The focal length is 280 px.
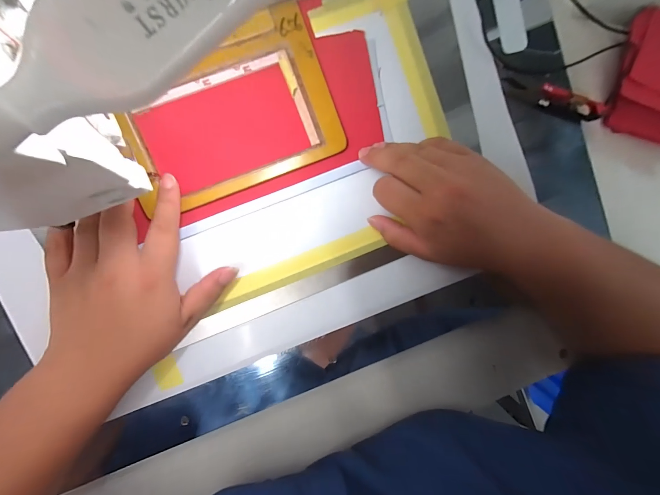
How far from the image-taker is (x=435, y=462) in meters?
0.22

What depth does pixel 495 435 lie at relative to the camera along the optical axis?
0.24 metres

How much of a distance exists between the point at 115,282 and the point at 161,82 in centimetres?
18.8

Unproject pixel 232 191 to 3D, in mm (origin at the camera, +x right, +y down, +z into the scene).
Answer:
(-93, -54, 265)

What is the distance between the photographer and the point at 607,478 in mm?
174

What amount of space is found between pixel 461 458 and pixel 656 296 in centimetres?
23.9

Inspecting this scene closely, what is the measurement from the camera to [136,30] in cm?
7.5

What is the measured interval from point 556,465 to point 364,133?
0.971ft

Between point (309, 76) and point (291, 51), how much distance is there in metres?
0.03

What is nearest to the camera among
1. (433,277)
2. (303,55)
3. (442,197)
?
(442,197)

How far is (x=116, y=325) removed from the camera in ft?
0.68

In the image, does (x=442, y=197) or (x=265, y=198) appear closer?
(x=442, y=197)

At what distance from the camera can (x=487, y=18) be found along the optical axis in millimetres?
277

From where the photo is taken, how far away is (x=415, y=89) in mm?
269

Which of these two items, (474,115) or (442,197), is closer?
(442,197)

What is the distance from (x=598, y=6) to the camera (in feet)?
0.93

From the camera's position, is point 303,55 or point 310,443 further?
point 310,443

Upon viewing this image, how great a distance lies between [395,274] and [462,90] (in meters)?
0.20

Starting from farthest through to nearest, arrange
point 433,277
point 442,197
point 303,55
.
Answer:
point 433,277
point 303,55
point 442,197

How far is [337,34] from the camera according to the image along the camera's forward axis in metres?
0.26

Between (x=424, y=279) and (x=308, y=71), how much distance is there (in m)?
0.23

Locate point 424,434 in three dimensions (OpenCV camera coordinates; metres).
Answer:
(0.085, 0.169, 0.252)

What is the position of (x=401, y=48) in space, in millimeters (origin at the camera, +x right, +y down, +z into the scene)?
(68, -190, 266)
